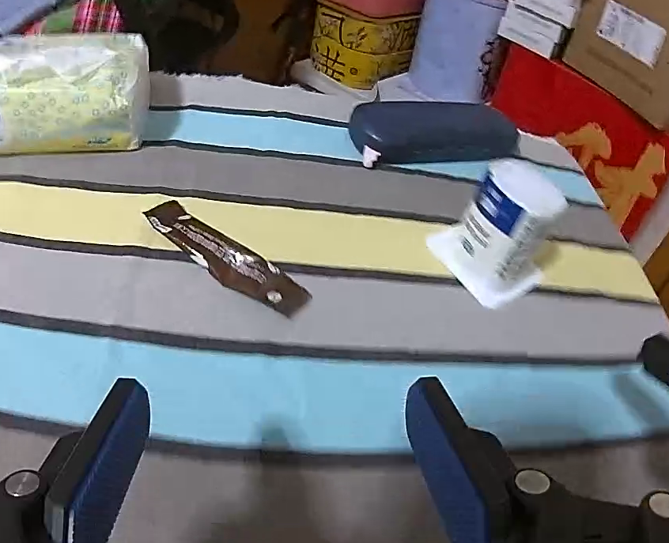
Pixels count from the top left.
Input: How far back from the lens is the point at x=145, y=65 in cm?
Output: 29.5cm
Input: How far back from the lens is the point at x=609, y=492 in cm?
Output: 18.9cm
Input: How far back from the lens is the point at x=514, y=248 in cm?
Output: 24.2cm
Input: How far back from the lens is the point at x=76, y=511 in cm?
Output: 6.5cm
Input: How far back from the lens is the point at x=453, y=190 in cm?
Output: 32.8cm
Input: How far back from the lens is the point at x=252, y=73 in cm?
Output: 102.2cm
